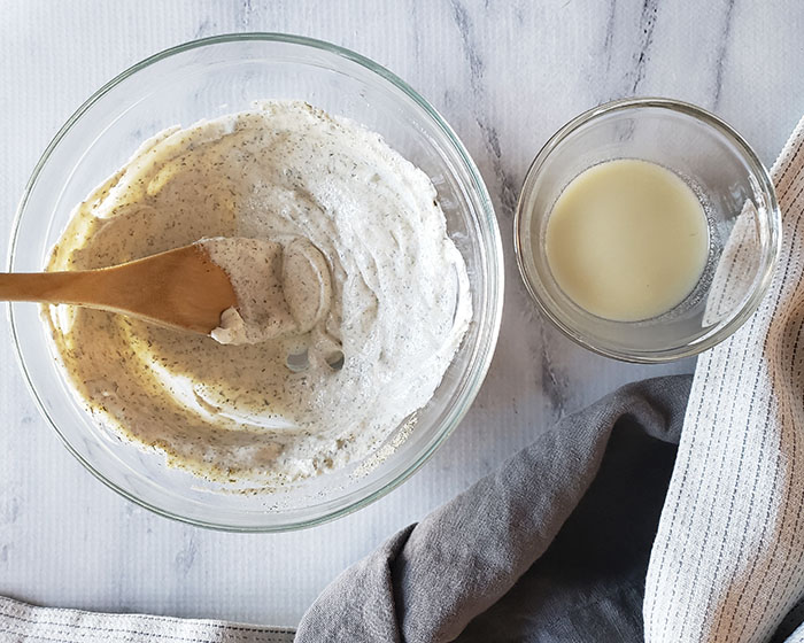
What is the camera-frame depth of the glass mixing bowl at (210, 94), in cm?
61.2
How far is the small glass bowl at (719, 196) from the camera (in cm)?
61.3
